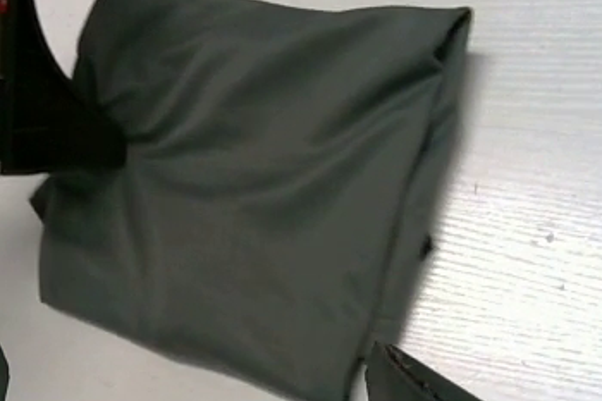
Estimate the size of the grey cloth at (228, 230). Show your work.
Physical size ≈ 20.2 cm
Edges: (192, 360), (290, 8)
Size in pixels = √((290 - 192)² + (360 - 8)²) = 365 px
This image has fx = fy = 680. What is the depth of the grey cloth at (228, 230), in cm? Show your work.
Distance = focal length · physical size / size in pixels = 680 · 20.2 / 365 = 37.6 cm
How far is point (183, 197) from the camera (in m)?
0.386
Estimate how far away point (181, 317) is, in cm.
37.2
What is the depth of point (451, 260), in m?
0.319
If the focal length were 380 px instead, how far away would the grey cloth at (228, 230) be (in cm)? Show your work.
Distance = focal length · physical size / size in pixels = 380 · 20.2 / 365 = 21.0 cm
